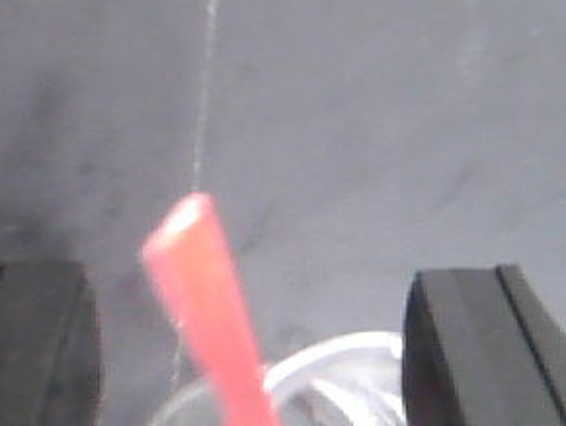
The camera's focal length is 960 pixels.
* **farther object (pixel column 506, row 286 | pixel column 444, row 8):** pixel column 444, row 8
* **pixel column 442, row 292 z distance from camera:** 0.107m
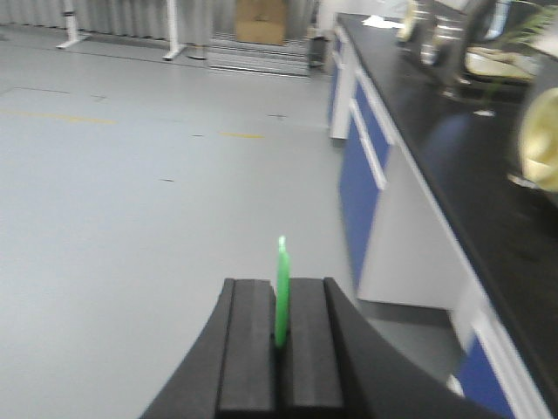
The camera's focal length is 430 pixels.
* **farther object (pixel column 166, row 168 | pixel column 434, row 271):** pixel column 166, row 168
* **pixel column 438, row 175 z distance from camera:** 0.827m
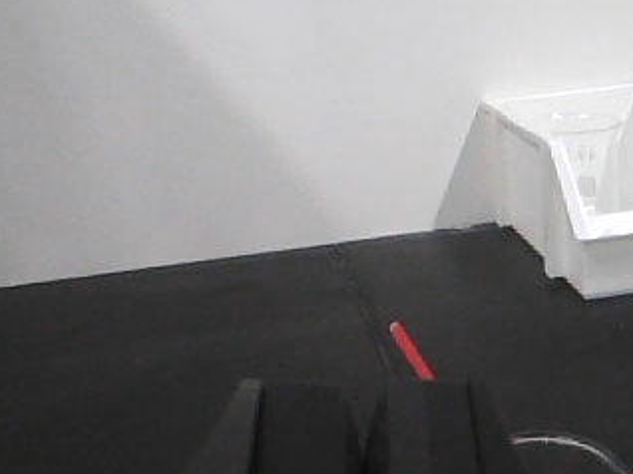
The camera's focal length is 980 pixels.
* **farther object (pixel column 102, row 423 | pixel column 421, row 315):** pixel column 421, row 315
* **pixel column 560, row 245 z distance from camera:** 0.711m
